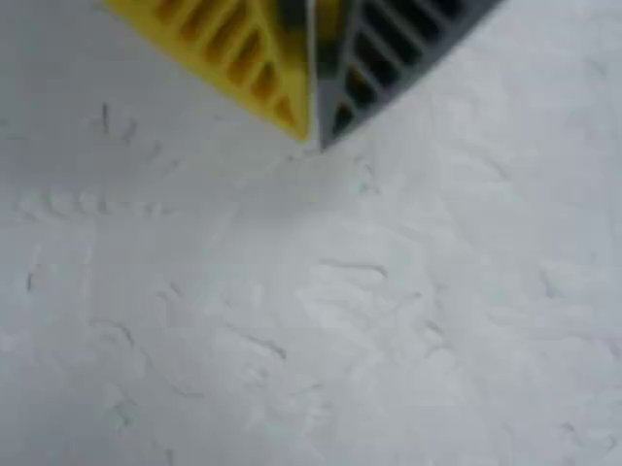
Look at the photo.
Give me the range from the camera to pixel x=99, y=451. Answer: 14.9 cm
